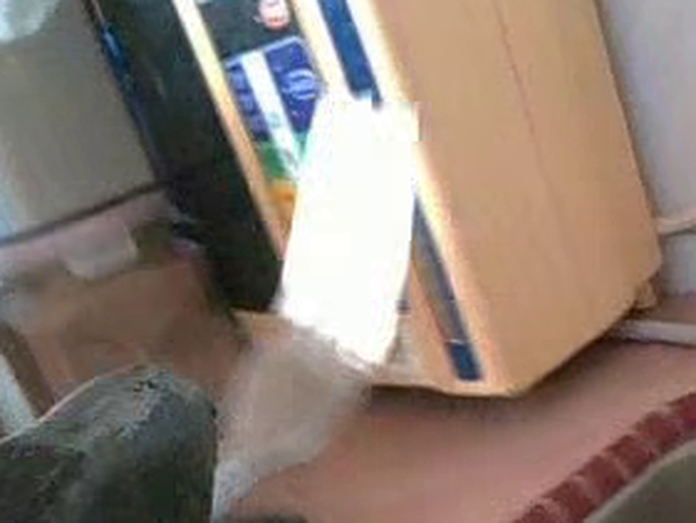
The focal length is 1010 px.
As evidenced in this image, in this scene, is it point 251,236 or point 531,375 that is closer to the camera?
point 531,375

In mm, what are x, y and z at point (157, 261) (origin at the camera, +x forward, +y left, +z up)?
(577, 105, -2)

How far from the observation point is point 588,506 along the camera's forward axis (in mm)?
387

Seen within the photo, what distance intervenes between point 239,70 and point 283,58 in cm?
3.8

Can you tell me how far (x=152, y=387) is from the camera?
0.313 feet

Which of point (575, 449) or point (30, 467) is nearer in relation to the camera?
point (30, 467)

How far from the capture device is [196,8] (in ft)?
1.647

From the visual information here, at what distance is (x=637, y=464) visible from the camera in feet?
1.326

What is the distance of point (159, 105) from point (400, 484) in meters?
0.260

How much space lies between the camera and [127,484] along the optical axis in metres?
0.080

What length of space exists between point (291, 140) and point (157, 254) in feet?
0.440

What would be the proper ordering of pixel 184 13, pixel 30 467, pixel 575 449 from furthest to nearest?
1. pixel 184 13
2. pixel 575 449
3. pixel 30 467

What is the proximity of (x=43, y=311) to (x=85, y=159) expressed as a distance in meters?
0.093

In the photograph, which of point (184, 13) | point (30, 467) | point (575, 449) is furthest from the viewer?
point (184, 13)

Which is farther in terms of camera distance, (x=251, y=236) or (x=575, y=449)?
(x=251, y=236)

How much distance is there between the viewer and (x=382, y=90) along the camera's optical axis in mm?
424

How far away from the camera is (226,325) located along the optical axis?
0.601 metres

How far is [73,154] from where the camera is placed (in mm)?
591

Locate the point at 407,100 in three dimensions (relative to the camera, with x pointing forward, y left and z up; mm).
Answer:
(419, -26, 66)

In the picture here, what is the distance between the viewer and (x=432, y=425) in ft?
1.623

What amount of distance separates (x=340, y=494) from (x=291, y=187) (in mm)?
153

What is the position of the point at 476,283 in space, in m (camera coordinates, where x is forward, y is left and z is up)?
(0.436, -0.058, -0.010)

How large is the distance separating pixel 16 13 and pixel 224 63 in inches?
5.93
